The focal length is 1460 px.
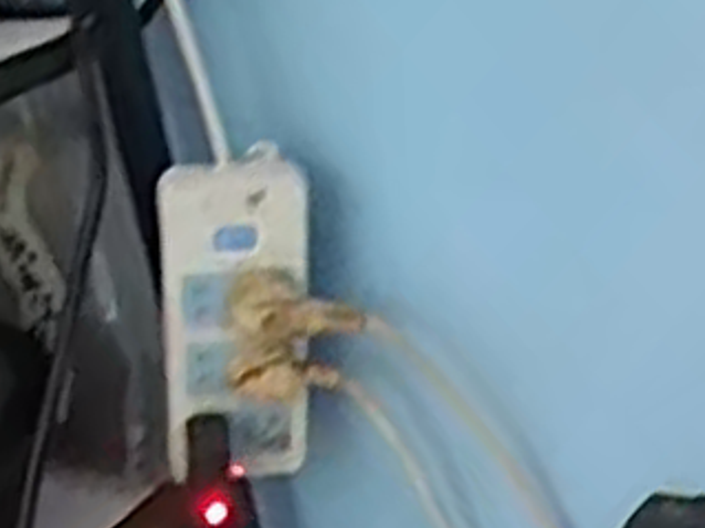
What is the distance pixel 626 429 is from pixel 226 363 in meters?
0.23

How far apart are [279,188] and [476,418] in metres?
0.18

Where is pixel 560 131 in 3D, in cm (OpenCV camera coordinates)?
(11.6, -7.4, 80.5)

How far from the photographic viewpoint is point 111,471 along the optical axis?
89.4cm

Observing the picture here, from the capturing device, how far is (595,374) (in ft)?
2.75

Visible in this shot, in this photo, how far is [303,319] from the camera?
0.77 m

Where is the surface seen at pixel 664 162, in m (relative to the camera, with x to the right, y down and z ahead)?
(0.174, -0.057, 0.803)

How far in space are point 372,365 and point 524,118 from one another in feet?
0.53

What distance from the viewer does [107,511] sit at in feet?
2.86

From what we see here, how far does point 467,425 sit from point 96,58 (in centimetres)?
29.0

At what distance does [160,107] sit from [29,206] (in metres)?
0.13

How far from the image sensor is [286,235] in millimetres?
779

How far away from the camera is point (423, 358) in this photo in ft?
2.71

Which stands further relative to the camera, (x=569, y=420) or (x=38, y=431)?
(x=569, y=420)

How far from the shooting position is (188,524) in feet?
2.62

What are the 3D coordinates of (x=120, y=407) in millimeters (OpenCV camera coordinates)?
(-134, 84, 874)

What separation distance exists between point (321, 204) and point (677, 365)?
0.23m

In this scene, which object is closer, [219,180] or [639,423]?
[219,180]

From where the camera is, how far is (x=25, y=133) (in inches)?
35.28

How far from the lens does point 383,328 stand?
813mm
